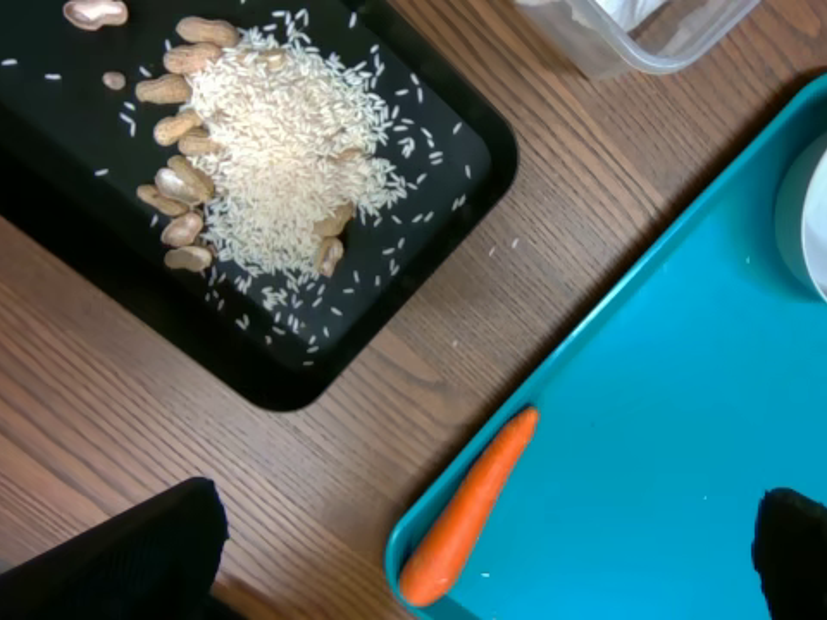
The carrot at pixel (433,567) is the target. Which way does the black tray at pixel (35,130) have to move in the image to reach it, right or left?

Right.

The carrot at pixel (433,567) won't move. To reach it, does the black tray at pixel (35,130) go up or down in the image?

Down.

